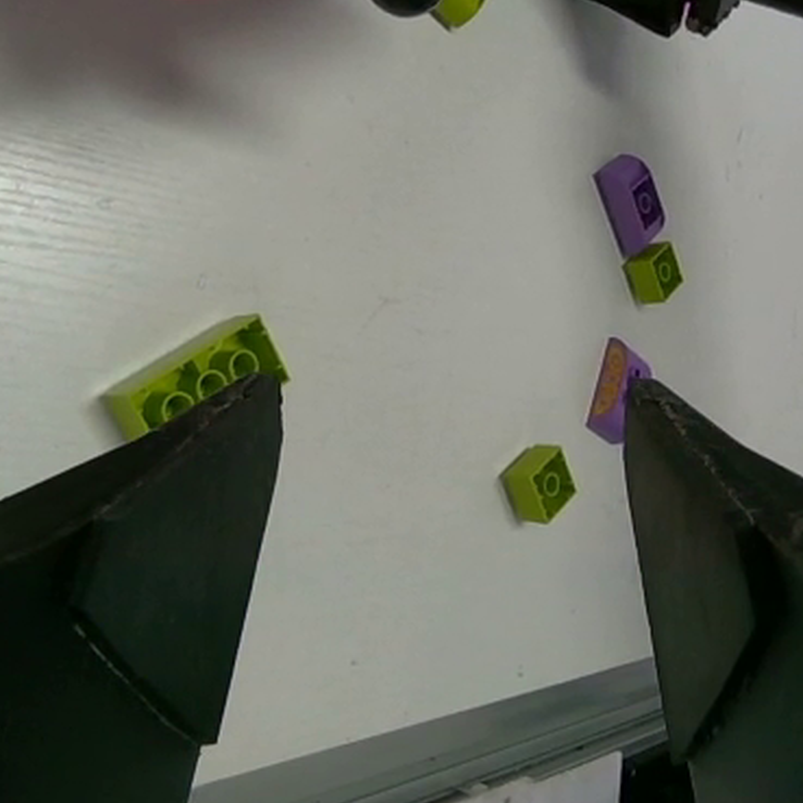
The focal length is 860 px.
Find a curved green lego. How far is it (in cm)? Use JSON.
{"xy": [231, 351], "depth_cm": 34.1}
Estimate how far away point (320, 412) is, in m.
0.395
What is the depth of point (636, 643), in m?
0.571
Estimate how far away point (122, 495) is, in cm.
9.0
